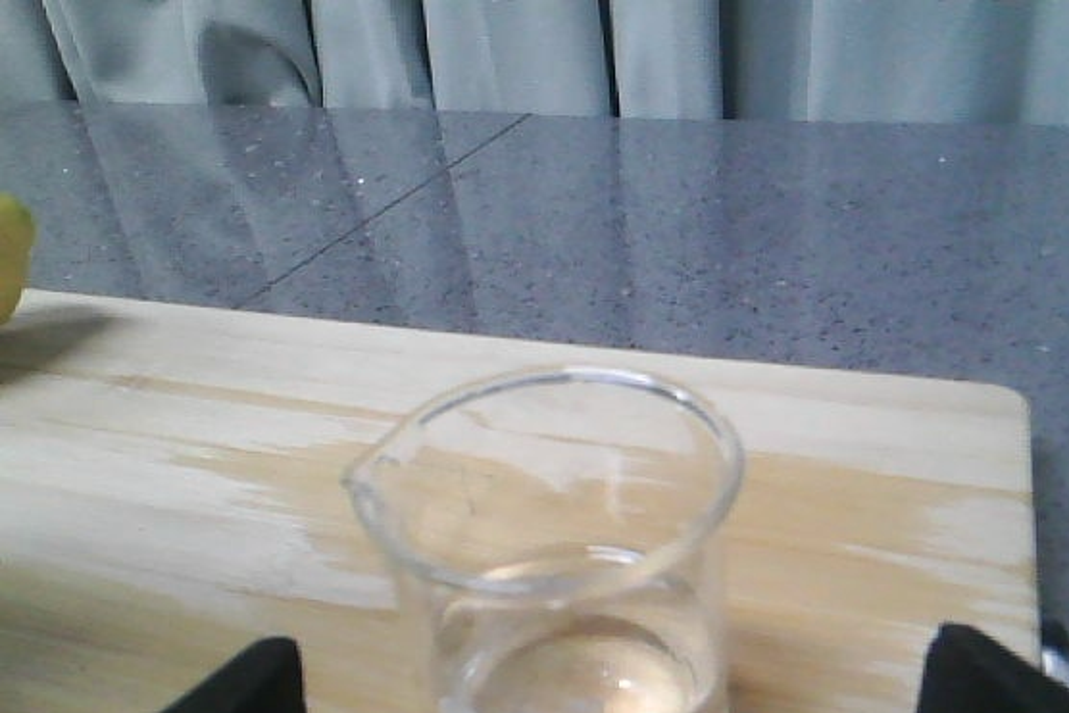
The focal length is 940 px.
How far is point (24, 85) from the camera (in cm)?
71.2
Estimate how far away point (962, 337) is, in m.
0.306
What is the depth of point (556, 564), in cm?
15.4
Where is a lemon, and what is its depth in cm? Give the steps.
Location: (14, 216)
Opposite edges: (17, 200), (17, 306)
Size in pixels = 306 − 200 = 106 px
Real size ≈ 3.2 cm
Distance from the camera = focal length × real size / size in pixels = 940 × 3.2 / 106 = 28.4 cm
